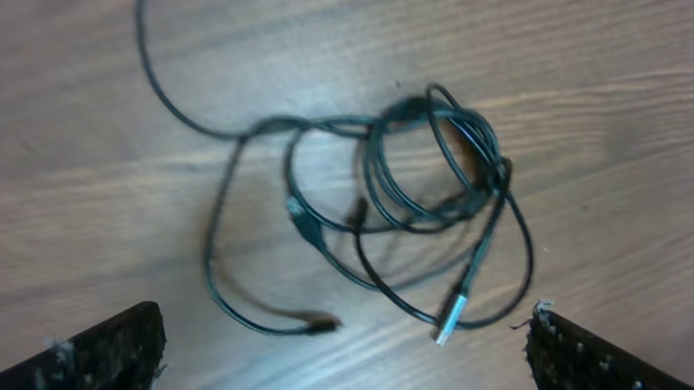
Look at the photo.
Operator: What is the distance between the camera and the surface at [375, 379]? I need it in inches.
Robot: Maybe 12.2 inches.
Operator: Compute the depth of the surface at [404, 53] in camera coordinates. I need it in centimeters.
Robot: Close to 30.3 centimeters.
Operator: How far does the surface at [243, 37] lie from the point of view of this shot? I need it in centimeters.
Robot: Close to 27.8 centimeters.
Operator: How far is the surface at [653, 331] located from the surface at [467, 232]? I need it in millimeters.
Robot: I'd say 231 millimeters.
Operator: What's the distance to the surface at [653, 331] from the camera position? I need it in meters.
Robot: 0.366 meters or so.
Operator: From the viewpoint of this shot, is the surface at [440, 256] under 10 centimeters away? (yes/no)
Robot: No.
